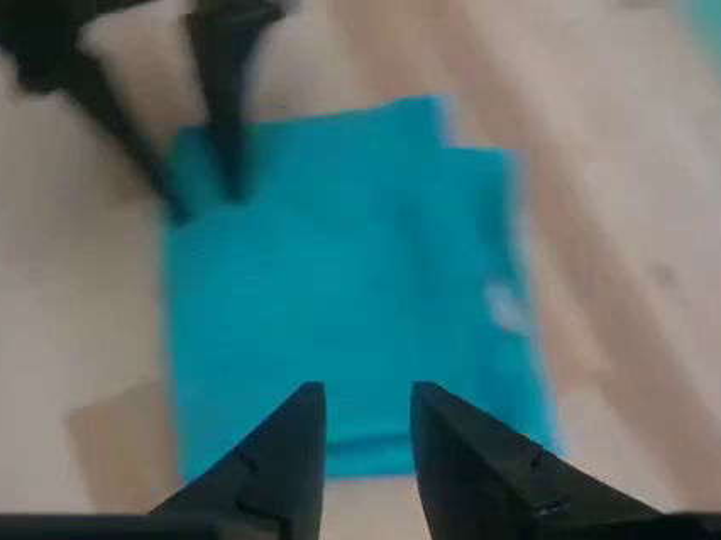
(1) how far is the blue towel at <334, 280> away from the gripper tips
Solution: approx. 131 mm
